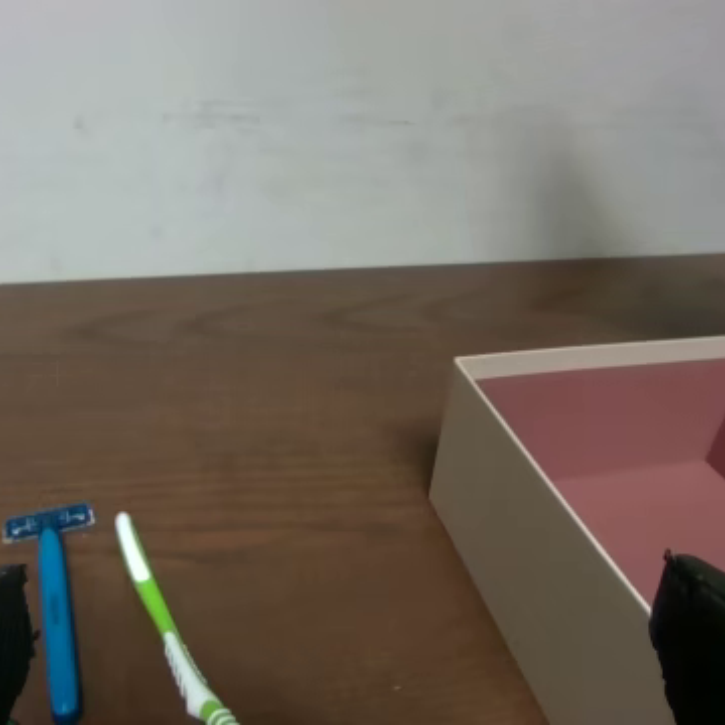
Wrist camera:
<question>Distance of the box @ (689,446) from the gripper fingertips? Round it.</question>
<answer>0.37m</answer>
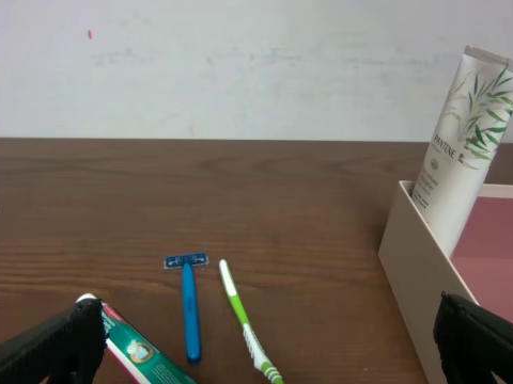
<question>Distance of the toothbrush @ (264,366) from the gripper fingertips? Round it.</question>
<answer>0.18m</answer>
